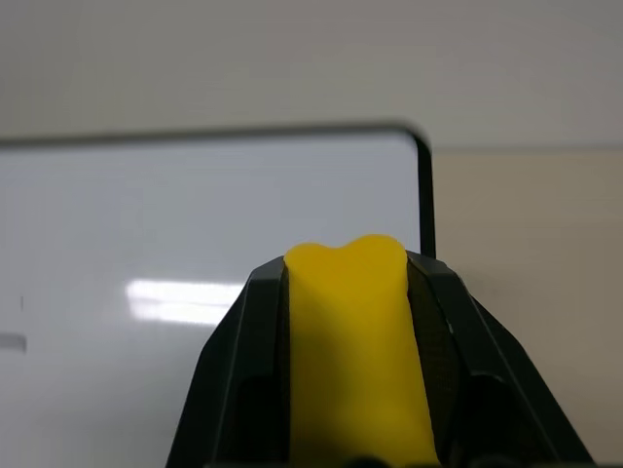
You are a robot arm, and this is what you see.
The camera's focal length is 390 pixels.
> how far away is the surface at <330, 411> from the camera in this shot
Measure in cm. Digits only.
7.9
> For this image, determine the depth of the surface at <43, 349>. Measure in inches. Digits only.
5.8
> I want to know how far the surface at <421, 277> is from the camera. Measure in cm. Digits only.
8.2
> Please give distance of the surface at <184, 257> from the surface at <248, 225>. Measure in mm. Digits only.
28
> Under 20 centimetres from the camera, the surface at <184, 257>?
yes
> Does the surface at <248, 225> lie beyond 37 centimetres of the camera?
no
